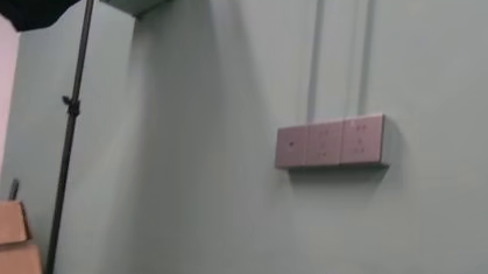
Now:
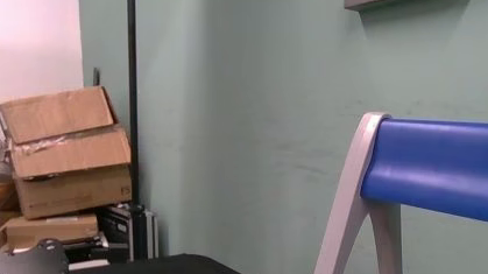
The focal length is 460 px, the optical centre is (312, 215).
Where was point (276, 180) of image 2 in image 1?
out of view
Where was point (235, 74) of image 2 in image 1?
[165, 208]
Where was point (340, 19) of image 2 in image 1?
[270, 175]
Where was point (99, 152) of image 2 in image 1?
[5, 270]
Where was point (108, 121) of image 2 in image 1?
[21, 238]
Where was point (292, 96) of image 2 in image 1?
[220, 237]
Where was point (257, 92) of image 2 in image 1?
[185, 229]
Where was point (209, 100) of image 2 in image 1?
[134, 229]
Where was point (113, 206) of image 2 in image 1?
out of view
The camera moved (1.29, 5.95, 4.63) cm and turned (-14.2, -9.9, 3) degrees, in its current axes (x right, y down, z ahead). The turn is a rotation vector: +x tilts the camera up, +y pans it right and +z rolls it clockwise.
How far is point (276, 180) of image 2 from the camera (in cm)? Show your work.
In image 1: out of view, so can't triangulate
Estimated depth ≈ 116.0 cm
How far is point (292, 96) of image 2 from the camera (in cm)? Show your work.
In image 1: (220, 237)
Lens distortion: small
Corrected for the turn = (220, 237) rotated by (14.2, 9.9, -3) degrees = (298, 125)
Disparity in y = 125 - 96 = 29 px
Pixels from centre = 125 - 215 = -90 px
Depth = (focal length × move down - pixels from centre × move ahead) / disparity = (460 × 5.95 - (-90) × 4.63) / 29 = (2737 - (-416.7)) / 29 = 3153.7 / 29 = 108.7 cm
